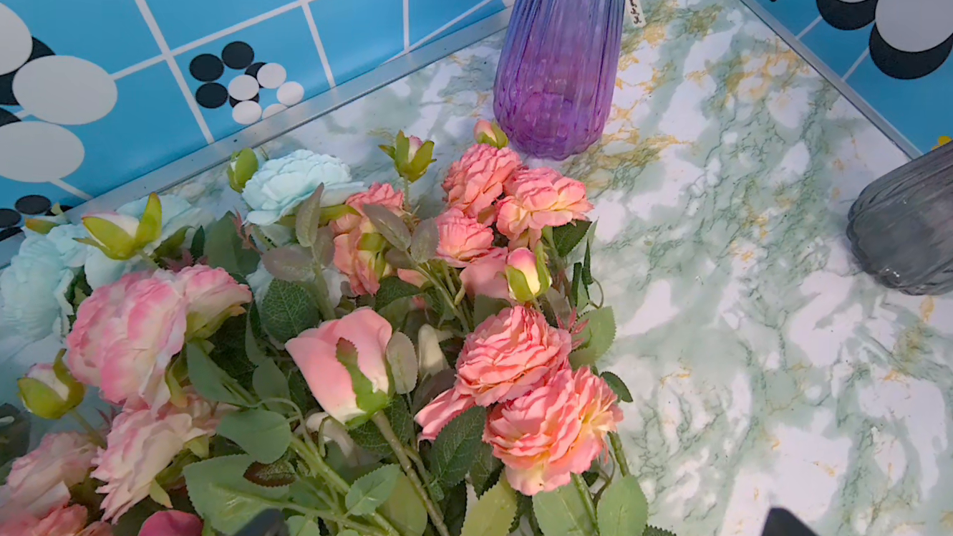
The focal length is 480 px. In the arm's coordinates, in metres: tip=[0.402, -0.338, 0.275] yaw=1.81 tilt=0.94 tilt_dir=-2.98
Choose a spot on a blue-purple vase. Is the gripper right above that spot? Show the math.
Blue-purple vase: pixel (563, 44)
Spot straight below the gripper: (478, 526)
Gap right in the image ≈ 0.048 m
Gap up in the image ≈ 0.287 m
Image right, in the arm's axes = (cos(yaw), sin(yaw)) = (cos(1.81), sin(1.81)) = (-0.237, 0.972)
Image up, in the arm's axes = (-sin(yaw), cos(yaw)) = (-0.972, -0.237)
Move = gap right · image right + gap up · image up = 0.048 · (-0.237, 0.972) + 0.287 · (-0.972, -0.237) = (-0.290, -0.021) m
New position = tip + move = (0.402, -0.338) + (-0.290, -0.021) = (0.112, -0.359) m
Length of the move = √((-0.290)² + (-0.021)²) = 0.291 m
Lined up (within 0.02 m)? 0.291 ≥ 0.02, so no
